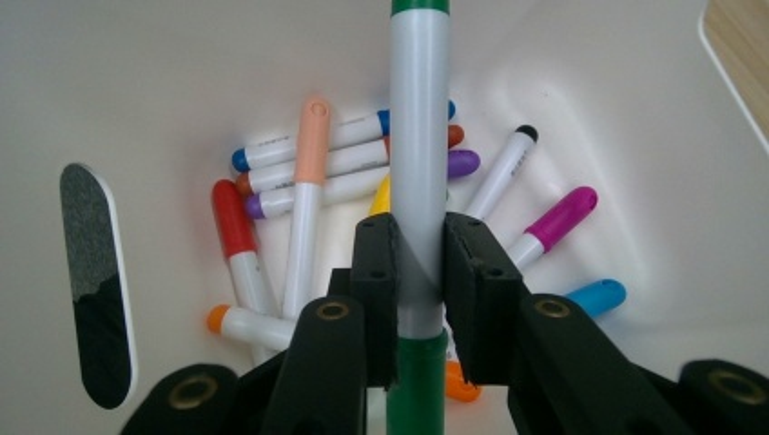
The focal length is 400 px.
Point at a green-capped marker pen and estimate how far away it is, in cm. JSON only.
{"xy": [423, 209], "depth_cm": 9.6}
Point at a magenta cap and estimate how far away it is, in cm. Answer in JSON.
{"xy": [572, 209], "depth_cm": 21.8}
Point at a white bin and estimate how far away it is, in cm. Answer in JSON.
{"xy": [142, 82], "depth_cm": 15.7}
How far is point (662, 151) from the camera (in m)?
0.193
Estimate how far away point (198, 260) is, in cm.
19.5
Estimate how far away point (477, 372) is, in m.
0.075
